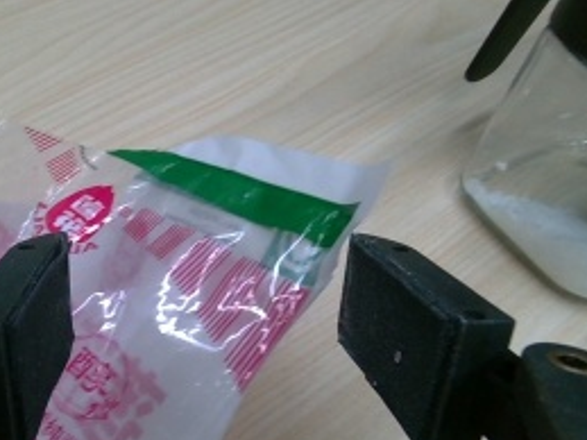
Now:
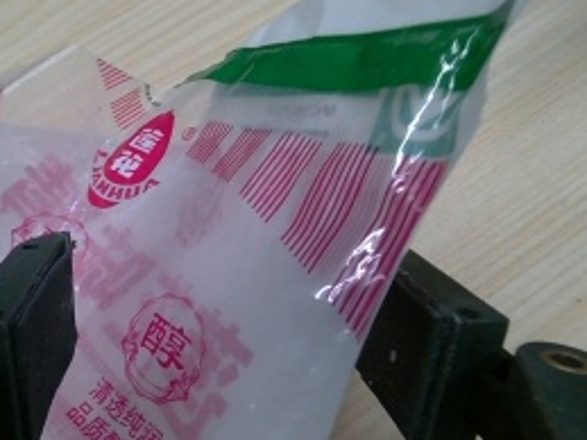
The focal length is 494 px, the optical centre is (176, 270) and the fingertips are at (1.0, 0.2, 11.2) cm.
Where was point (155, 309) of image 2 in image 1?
[84, 344]
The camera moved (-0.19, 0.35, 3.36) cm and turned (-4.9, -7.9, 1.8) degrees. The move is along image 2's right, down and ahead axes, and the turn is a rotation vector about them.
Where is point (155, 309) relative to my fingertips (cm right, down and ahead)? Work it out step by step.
Same point in image 1: (84, 344)
Lens distortion: small
Without the rotation = (84, 344) rotated by (4.9, 7.9, -1.8) degrees = (155, 302)
Disparity in y = 302 - 309 = -7 px, too small to triangulate
Estimated depth ≈ 11.6 cm
Right of the camera = (x - centre x) · depth / focal length = (155 - 176) · 11.6 / 494 = -0.5 cm
Down from the camera = (y - centre y) · depth / focal length = (309 - 270) · 11.6 / 494 = 0.9 cm
Offset = (right, down, depth) - fingertips = (-0.5, 0.9, 11.6) - (1.0, 0.2, 11.2) = (-1.5, 0.7, 0.4) cm
Would closing now pinch that exact spot? yes
